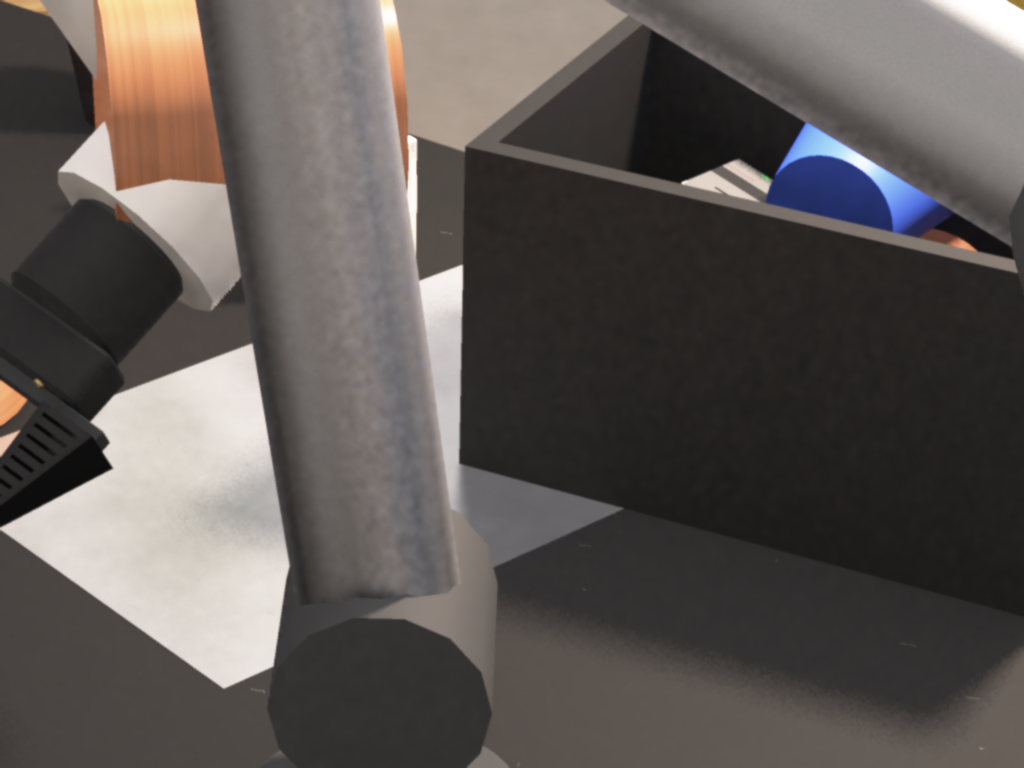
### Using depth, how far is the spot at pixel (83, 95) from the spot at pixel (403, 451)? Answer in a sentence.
I get 2.6 ft.

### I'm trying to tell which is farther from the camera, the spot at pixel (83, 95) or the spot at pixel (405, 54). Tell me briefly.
Farther: the spot at pixel (405, 54)

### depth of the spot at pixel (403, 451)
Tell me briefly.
Depth: 3.9 ft.

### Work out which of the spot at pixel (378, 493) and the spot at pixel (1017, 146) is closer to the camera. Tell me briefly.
Closer: the spot at pixel (1017, 146)

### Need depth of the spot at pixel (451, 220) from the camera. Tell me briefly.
About 6.0 ft from the camera.

